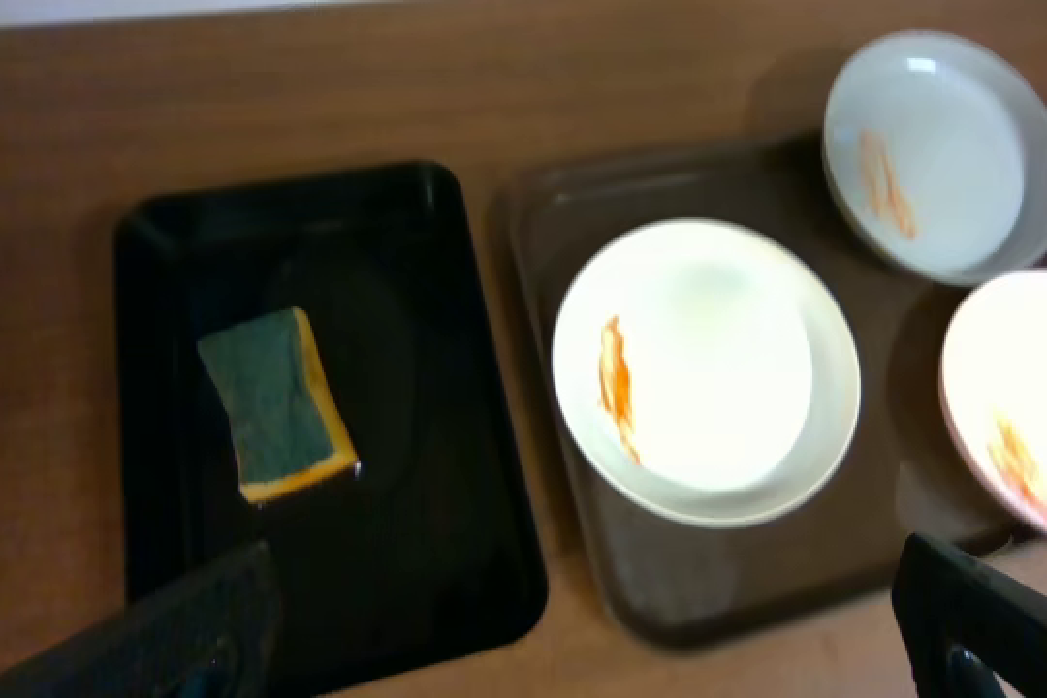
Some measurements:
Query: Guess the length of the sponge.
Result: about 0.09 m
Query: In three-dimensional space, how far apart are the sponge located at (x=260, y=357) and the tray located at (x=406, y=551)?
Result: about 0.13 m
